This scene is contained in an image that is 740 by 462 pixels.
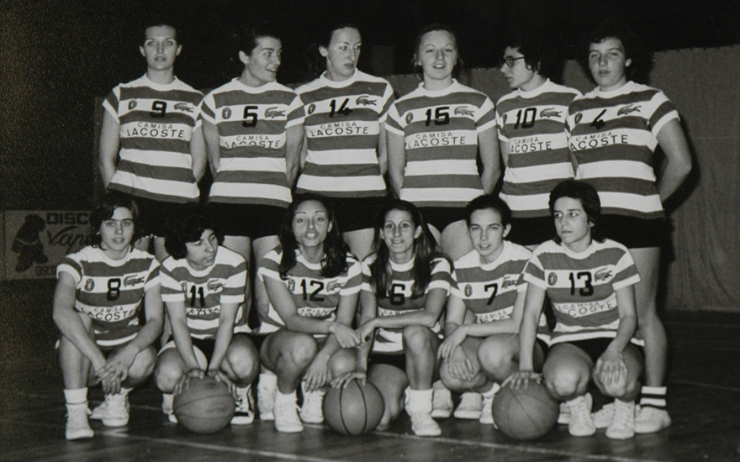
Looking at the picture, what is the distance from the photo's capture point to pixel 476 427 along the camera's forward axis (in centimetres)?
452

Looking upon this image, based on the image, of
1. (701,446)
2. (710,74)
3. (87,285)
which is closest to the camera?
(701,446)

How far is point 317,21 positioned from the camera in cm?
1288

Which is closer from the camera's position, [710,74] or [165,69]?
[165,69]

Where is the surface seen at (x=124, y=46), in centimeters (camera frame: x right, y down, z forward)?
(-405, -304, 1446)

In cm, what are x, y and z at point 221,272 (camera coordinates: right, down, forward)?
(-81, 23, 480)

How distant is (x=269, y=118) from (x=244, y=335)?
124cm

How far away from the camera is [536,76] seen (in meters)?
4.90

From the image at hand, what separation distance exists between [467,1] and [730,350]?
7.67 m

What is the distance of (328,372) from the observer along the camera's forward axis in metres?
4.55

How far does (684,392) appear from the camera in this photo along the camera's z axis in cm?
542

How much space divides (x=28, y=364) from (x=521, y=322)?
412 centimetres

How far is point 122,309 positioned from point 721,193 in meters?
6.84

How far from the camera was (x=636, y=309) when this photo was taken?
175 inches

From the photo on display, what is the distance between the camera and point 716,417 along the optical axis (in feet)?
15.2

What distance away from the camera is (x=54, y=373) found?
636 centimetres

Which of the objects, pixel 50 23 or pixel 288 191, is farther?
pixel 50 23

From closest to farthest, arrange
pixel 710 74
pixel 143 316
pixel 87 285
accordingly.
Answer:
pixel 87 285 < pixel 143 316 < pixel 710 74

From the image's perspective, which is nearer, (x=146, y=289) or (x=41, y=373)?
(x=146, y=289)

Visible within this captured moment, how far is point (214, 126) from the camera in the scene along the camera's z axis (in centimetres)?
507

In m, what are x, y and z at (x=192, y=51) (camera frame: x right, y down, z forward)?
(-2.83, -2.85, 13.95)

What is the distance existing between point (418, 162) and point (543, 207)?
0.74 metres

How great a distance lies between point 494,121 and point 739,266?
5.42 m
